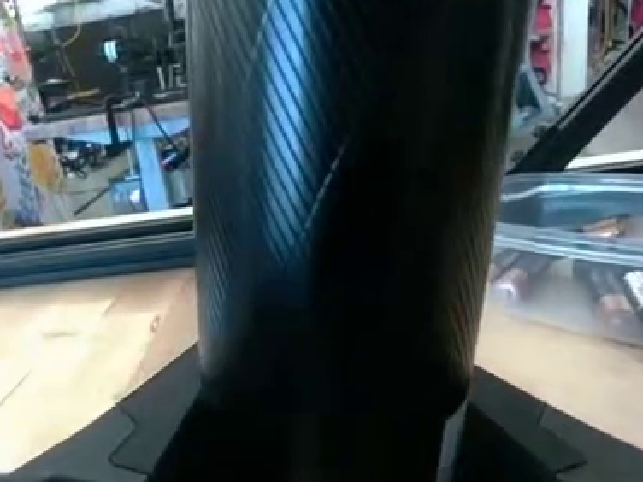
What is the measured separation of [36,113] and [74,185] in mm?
464

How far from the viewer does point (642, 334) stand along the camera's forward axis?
0.238 meters

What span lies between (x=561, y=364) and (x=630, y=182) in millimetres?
121

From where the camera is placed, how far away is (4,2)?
3011 millimetres

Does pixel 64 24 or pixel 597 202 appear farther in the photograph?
pixel 64 24

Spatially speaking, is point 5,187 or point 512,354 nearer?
point 512,354

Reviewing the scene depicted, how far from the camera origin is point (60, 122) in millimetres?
1937

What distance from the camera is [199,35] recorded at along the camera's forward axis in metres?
0.063

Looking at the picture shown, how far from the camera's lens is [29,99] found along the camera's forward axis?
10.092 feet

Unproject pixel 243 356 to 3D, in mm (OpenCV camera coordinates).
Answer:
(-10, 15, 69)

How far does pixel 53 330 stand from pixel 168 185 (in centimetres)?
182.9

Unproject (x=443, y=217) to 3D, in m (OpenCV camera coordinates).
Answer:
(0.014, -0.003, 0.064)

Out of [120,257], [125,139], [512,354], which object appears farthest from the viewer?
[125,139]

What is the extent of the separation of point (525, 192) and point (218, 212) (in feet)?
0.966

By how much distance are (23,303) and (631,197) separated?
38.3cm

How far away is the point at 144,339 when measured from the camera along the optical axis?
29.9 cm

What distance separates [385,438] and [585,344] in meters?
0.209

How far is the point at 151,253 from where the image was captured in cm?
40.3

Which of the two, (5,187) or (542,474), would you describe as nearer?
(542,474)

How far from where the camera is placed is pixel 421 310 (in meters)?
0.066

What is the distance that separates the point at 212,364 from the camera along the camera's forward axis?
0.073 meters

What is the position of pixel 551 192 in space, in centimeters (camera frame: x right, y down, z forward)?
(12.7, -2.7, 32.5)

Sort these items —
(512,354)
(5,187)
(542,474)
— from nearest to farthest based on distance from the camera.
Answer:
1. (542,474)
2. (512,354)
3. (5,187)
